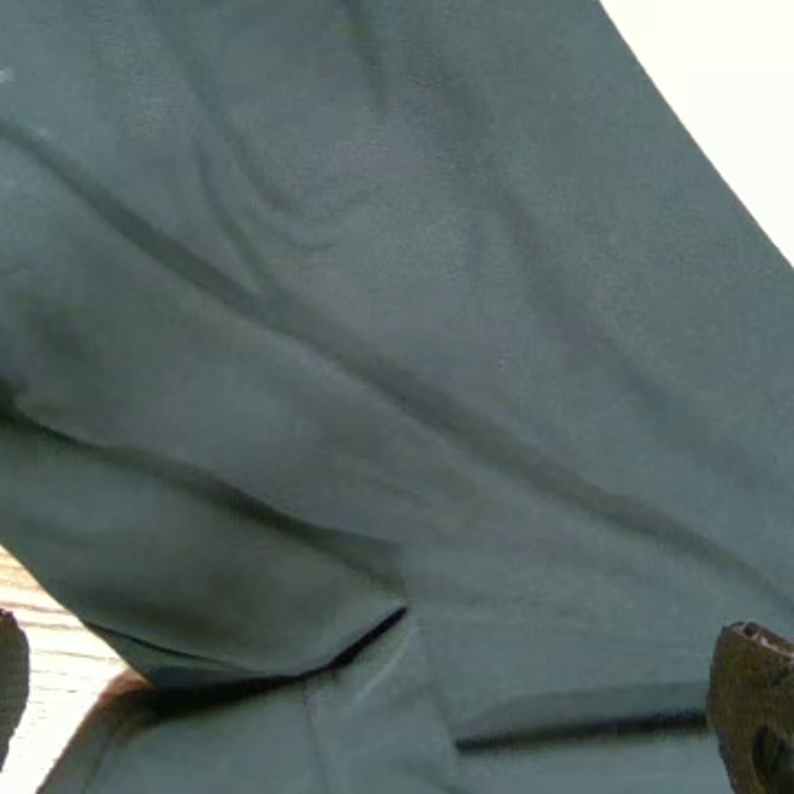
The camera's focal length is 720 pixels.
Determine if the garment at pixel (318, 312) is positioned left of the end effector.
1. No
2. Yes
2.
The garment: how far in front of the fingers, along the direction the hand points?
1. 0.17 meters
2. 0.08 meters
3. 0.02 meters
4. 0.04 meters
1.
